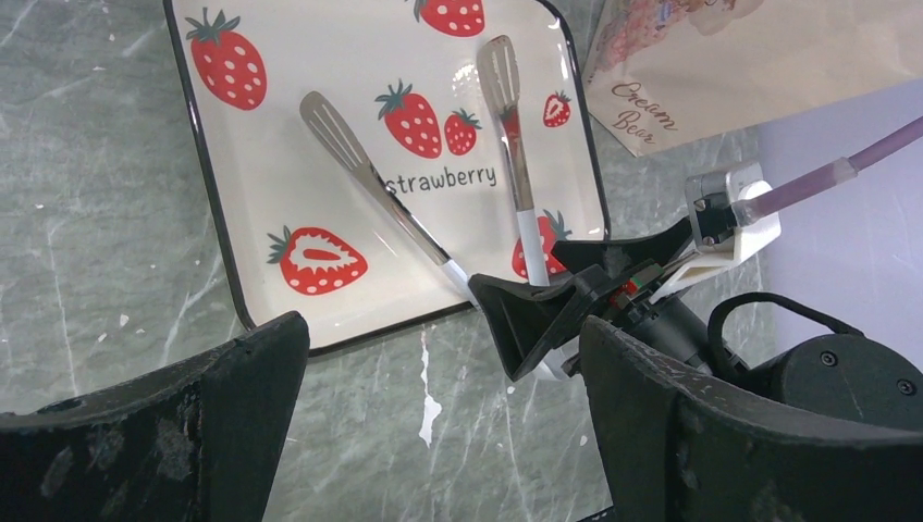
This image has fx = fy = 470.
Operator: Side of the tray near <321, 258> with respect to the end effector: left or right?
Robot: left
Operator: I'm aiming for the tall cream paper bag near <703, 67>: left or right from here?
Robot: right
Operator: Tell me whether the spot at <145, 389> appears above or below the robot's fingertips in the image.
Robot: below
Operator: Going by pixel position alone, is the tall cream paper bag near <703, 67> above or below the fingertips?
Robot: above
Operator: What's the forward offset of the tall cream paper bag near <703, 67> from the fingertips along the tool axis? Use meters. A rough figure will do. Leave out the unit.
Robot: 0.31
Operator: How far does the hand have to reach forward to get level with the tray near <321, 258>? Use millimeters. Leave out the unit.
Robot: 125
